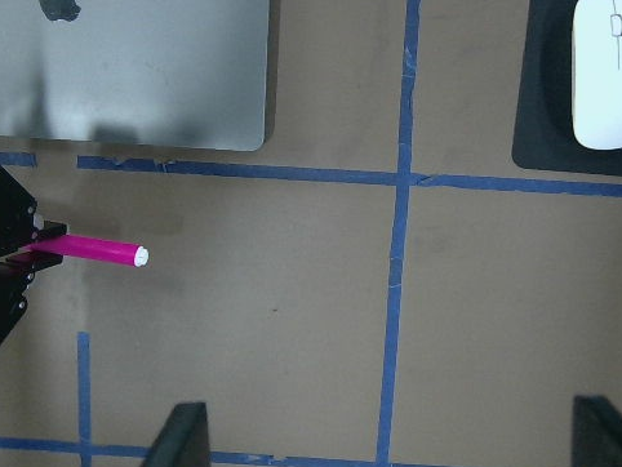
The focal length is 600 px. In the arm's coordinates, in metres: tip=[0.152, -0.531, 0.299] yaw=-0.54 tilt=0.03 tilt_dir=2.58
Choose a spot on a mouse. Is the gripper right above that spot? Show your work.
Mouse: pixel (613, 22)
Spot straight below the gripper: (372, 234)
Offset right in the image ≈ 0.167 m
Offset up in the image ≈ 0.153 m
Image right, in the arm's axes = (cos(yaw), sin(yaw)) = (cos(-0.54), sin(-0.54)) = (0.858, -0.514)
Image up, in the arm's axes = (-sin(yaw), cos(yaw)) = (0.514, 0.858)
Move = offset right × image right + offset up × image up = 0.167 × (0.858, -0.514) + 0.153 × (0.514, 0.858) = (0.222, 0.045) m
New position = tip + move = (0.152, -0.531) + (0.222, 0.045) = (0.374, -0.486) m
Length of the move = √(0.222² + 0.045²) = 0.227 m
Lined up (within 0.02 m)? 0.227 ≥ 0.02, so no
